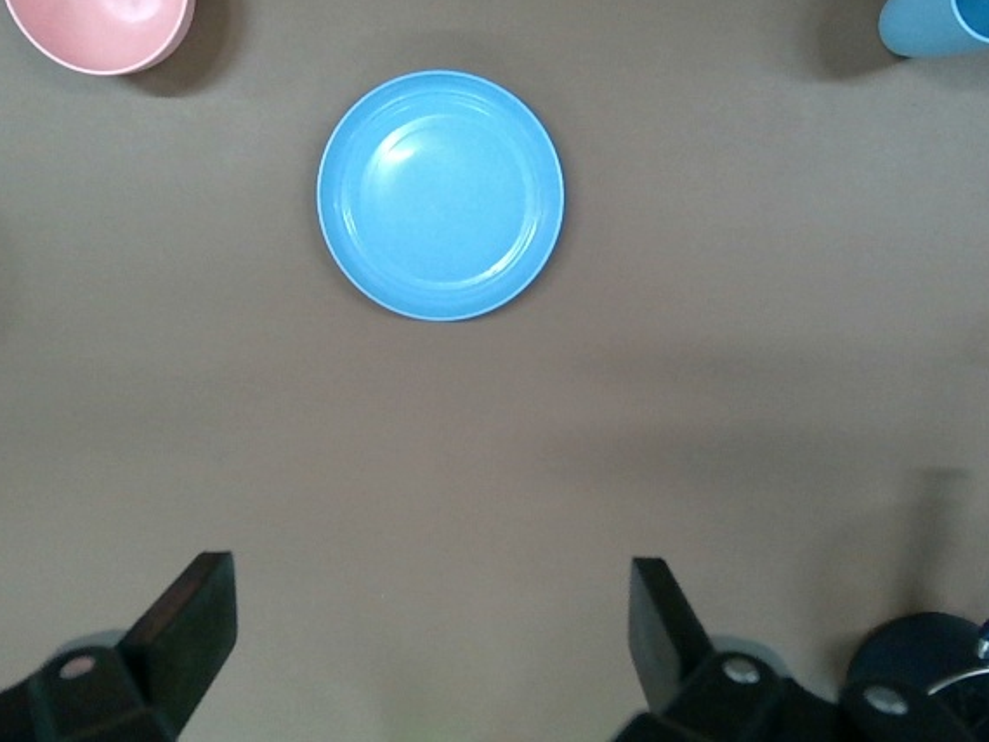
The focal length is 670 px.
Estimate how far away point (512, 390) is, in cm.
60.1
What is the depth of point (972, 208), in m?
0.570
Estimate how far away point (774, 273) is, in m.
0.581
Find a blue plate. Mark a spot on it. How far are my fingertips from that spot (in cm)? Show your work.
Where the fingertips would meet: pixel (439, 572), depth: about 16.4 cm
Blue plate: pixel (438, 182), depth: about 56.0 cm
Ahead = object depth - fingertip depth = 56.0 - 16.4 = 39.6 cm
Right of the fingertips: about -2.7 cm
Down from the fingertips: about -18.1 cm
Straight-line distance = sqrt(ahead^2 + right^2 + down^2) = sqrt(39.6^2 + (-2.7)^2 + (-18.1)^2) = 43.6 cm
